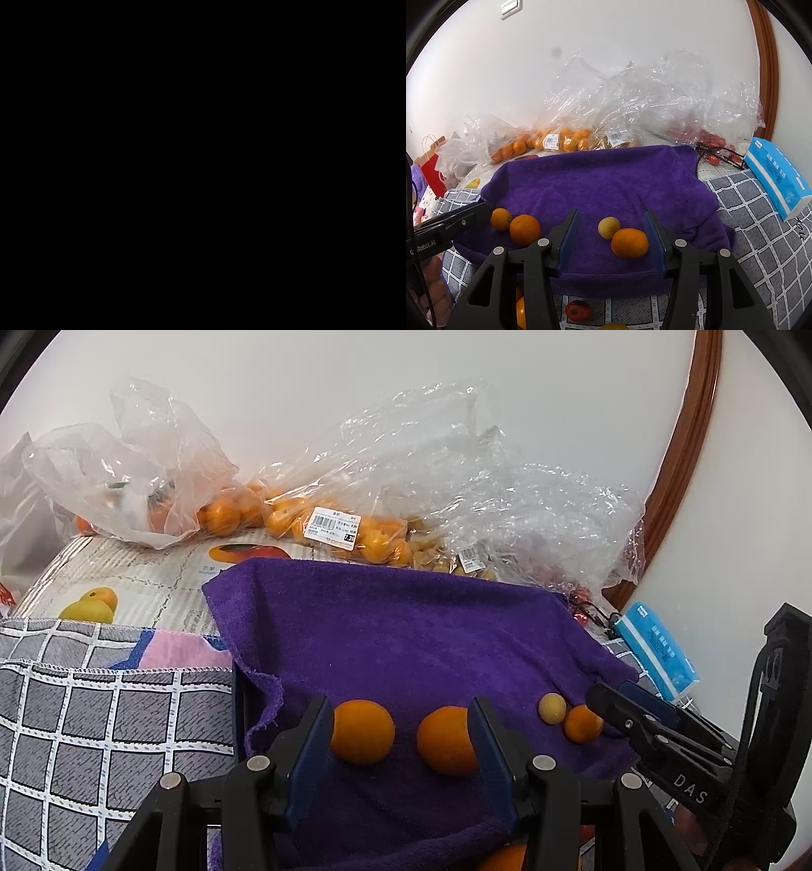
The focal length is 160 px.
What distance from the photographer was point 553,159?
0.269 meters

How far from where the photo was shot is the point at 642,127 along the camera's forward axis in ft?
0.938

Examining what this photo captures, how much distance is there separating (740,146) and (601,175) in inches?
13.77

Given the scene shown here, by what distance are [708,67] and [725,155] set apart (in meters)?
0.178

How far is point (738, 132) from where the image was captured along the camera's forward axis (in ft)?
0.951

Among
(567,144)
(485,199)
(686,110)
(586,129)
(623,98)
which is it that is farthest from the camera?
(586,129)

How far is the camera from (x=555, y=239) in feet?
0.258

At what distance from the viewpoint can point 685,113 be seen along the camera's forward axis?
0.791ft

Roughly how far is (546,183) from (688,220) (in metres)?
0.229

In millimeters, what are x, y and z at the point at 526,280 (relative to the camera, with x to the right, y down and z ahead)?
(-35, 44, 46)

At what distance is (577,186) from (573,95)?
221 mm

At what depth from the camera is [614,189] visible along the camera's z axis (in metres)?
0.229

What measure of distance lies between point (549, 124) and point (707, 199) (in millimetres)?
369

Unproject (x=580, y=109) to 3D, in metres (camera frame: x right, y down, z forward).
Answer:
(-0.075, -0.148, 0.339)

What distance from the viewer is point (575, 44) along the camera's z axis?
29.3 cm

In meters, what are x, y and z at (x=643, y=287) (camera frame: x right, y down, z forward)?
(0.025, 0.092, 0.100)

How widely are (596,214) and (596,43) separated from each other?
391mm

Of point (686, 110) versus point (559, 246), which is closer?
point (559, 246)

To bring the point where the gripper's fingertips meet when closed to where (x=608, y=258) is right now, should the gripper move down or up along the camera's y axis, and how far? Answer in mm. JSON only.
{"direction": "down", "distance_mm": 51}

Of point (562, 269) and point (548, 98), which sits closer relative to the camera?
point (562, 269)

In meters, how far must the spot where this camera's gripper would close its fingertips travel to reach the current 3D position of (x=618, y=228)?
0.037

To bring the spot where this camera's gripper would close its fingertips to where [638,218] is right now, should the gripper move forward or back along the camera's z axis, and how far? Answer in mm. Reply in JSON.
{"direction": "forward", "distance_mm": 53}

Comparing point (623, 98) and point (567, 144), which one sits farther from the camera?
point (567, 144)

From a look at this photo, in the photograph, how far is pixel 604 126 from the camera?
29.8cm

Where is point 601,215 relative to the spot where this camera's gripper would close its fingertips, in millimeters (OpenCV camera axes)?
(-15, 17, 63)

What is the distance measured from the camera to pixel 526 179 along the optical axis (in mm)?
263

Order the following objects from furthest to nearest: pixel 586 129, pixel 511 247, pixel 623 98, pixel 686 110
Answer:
pixel 586 129, pixel 623 98, pixel 686 110, pixel 511 247
